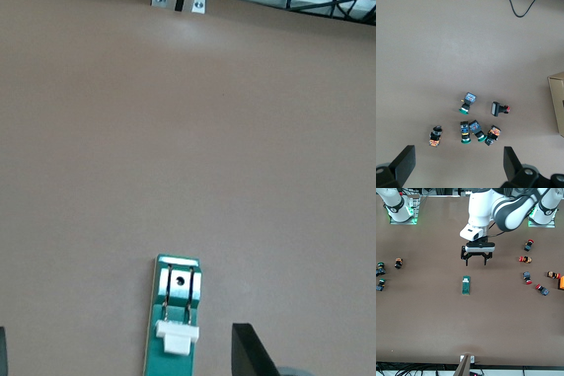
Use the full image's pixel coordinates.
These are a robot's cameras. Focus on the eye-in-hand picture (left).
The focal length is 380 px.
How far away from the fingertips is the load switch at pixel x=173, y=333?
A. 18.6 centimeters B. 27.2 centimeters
A.
